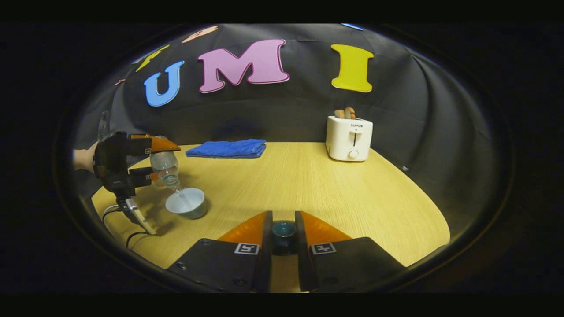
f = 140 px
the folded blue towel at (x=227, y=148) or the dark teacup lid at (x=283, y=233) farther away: folded blue towel
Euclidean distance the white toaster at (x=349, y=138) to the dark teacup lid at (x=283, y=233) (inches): 14.6
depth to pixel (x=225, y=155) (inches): 19.3
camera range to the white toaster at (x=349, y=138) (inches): 15.0
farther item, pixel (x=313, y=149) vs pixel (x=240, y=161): pixel (x=313, y=149)
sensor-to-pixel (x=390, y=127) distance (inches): 19.9
